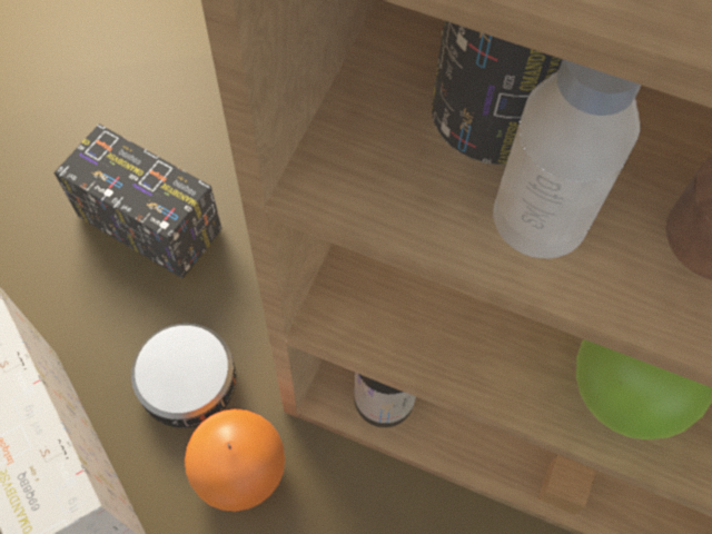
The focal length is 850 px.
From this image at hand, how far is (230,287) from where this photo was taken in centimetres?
78.2

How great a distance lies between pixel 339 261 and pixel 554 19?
36.1cm

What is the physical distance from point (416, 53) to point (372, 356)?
0.20 meters

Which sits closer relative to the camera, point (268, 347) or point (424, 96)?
point (424, 96)

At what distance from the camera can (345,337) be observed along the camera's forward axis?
0.56 meters

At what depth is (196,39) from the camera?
0.91 meters

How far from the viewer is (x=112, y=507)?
58.4 centimetres

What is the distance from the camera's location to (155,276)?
78.6 cm

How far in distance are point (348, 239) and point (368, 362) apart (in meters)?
0.17

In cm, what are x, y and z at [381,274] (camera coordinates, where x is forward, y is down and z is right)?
(58.5, 0.5, 1.7)

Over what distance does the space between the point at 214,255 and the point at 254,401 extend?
0.488ft

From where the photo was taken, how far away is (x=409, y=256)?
0.40m

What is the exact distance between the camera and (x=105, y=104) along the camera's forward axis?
0.87 meters

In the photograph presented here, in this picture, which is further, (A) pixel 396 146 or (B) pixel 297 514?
(B) pixel 297 514

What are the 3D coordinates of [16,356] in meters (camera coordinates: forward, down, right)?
(0.583, 0.062, -0.234)

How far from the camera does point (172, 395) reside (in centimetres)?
69.9

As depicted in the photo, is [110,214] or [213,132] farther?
[213,132]

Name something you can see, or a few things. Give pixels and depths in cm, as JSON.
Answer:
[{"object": "can", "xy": [184, 375], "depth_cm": 70.7}, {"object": "box", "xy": [140, 199], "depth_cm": 73.1}, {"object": "bottle", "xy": [565, 159], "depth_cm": 32.9}]
